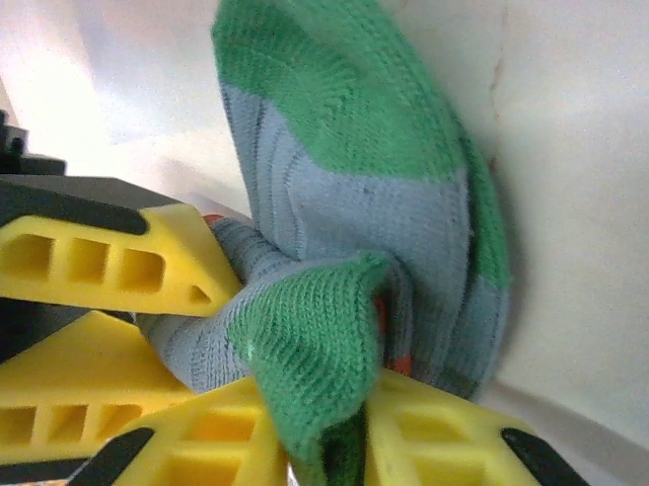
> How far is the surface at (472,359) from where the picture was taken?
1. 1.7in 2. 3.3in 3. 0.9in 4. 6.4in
2
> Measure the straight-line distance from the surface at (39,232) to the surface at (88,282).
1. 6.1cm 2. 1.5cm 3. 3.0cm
2
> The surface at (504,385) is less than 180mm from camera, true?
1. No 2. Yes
2
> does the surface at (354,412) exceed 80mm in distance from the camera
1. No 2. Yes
1
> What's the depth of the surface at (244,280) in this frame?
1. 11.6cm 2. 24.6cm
1
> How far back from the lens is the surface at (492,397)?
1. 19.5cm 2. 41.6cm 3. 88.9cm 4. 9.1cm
4
